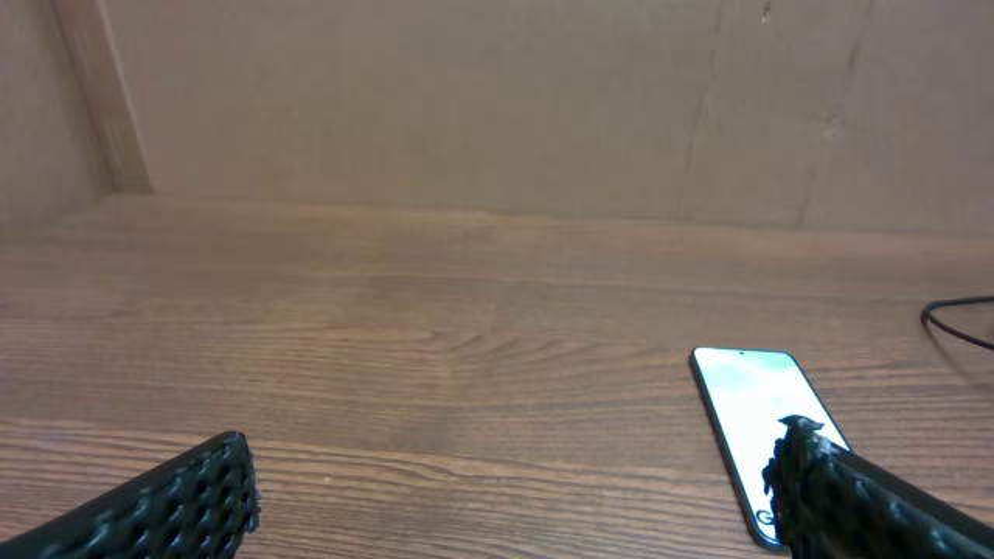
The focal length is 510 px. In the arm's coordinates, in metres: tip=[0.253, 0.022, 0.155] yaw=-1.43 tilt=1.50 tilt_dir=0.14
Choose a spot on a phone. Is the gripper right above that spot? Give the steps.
Phone: pixel (754, 385)
Going straight down, the gripper lands: below the picture
Error right in the picture ≈ 0.184 m
Error up in the picture ≈ 0.200 m
Picture right, in the arm's axes = (cos(yaw), sin(yaw)) = (cos(-1.43), sin(-1.43)) = (0.140, -0.990)
Picture up, in the arm's axes = (-sin(yaw), cos(yaw)) = (0.990, 0.140)
Move = error right × picture right + error up × picture up = 0.184 × (0.140, -0.990) + 0.200 × (0.990, 0.140) = (0.224, -0.154) m
Target = tip + move = (0.253, 0.022) + (0.224, -0.154) = (0.477, -0.132) m
Distance to move = √(0.224² + (-0.154)²) = 0.272 m
Lined up (within 0.02 m)? 0.272 ≥ 0.02, so no
